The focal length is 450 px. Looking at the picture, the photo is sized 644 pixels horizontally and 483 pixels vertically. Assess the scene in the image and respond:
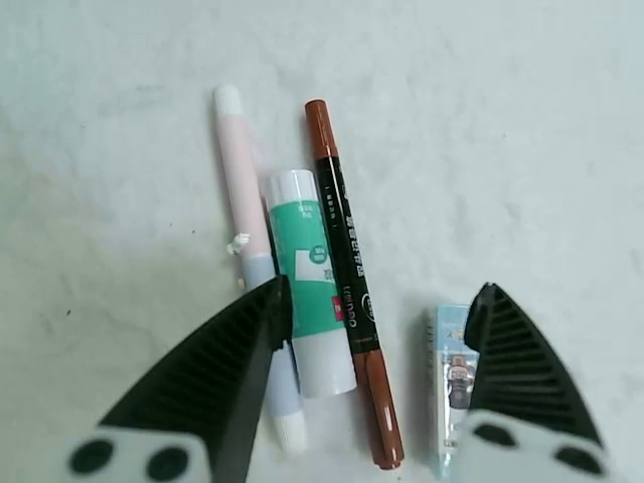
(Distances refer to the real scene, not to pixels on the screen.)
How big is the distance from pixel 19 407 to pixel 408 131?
7.38 inches

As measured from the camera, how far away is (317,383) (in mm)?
164

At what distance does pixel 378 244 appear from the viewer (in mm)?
185

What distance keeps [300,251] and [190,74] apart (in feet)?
0.313

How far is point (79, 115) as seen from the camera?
19.3 cm

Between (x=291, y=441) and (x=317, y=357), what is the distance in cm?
3.4

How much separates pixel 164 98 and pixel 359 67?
8.5 cm

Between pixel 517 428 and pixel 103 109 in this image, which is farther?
pixel 103 109

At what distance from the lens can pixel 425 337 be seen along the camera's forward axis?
0.585 feet

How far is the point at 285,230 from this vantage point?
0.170m

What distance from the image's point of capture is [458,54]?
0.203 m

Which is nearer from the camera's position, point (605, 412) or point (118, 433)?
point (118, 433)

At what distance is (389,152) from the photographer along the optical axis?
7.61 inches

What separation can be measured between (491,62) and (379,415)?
0.514 feet

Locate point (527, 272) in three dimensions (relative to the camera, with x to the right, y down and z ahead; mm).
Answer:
(79, 12, 184)

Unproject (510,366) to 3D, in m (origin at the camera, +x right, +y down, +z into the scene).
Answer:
(0.037, 0.026, 0.095)

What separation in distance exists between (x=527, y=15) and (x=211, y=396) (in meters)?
0.211

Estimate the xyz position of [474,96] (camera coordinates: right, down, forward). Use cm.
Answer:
(6.2, -6.4, 19.9)

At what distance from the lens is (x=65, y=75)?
0.644ft

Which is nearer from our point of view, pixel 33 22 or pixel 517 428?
pixel 517 428

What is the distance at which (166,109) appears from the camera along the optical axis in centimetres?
19.4
